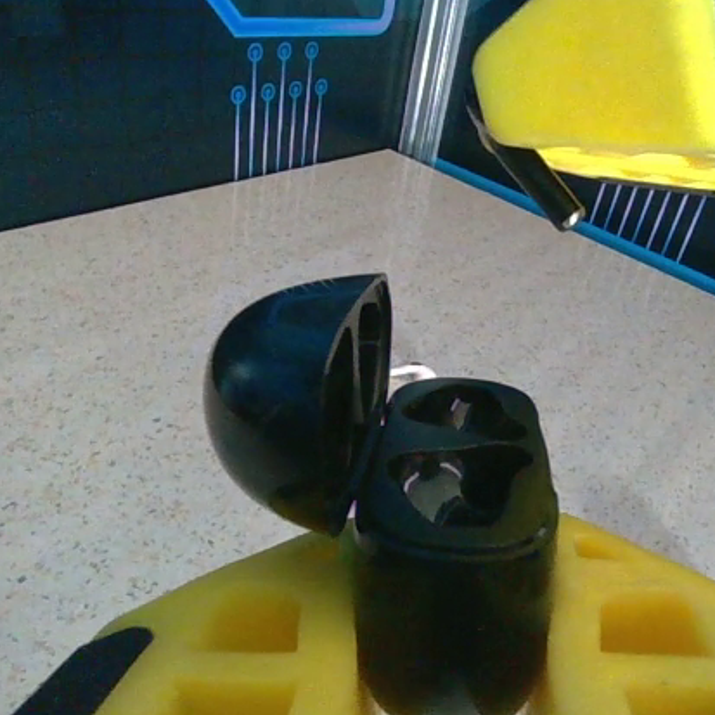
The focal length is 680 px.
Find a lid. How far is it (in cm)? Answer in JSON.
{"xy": [298, 366], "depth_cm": 6.1}
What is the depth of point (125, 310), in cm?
46.2
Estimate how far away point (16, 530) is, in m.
0.30
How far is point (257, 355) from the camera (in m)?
0.06
